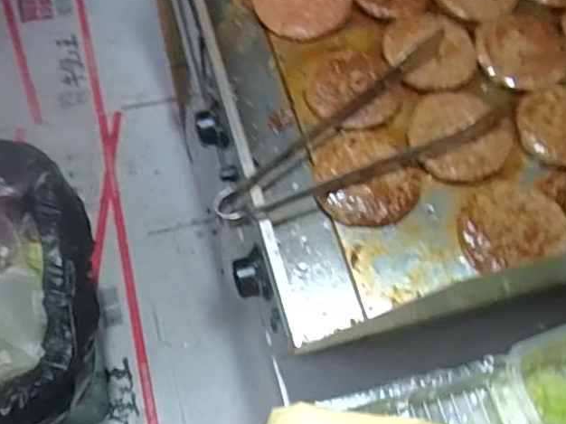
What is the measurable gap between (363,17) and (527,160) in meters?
0.22

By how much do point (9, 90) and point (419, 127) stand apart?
4.482 ft

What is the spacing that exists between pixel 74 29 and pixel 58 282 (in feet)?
3.51

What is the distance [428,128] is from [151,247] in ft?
3.35

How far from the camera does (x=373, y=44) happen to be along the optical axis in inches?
23.88

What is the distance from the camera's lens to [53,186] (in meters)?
0.90

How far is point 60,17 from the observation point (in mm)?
1675

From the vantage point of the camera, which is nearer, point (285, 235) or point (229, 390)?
point (285, 235)

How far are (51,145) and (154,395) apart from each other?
697 mm

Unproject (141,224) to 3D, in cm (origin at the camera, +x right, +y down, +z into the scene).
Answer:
(-35.3, 3.2, 147.1)

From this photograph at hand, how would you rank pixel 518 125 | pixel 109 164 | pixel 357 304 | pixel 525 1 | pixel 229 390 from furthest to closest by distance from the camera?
1. pixel 109 164
2. pixel 229 390
3. pixel 525 1
4. pixel 518 125
5. pixel 357 304

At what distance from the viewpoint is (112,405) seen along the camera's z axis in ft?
4.24

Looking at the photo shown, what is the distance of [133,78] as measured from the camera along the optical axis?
5.244 ft

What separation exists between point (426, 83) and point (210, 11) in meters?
0.24

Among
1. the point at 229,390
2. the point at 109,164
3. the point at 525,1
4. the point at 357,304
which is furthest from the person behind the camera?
the point at 109,164

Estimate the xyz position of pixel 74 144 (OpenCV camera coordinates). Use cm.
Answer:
(-54.4, -17.7, 154.0)

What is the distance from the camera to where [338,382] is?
23.58 inches

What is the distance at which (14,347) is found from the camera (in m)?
0.86

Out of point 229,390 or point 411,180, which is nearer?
point 411,180

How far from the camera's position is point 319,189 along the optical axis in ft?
1.73

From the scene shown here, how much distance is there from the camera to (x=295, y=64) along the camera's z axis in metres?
0.60

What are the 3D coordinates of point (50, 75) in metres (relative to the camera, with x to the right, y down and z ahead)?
(-0.631, -0.370, 1.601)
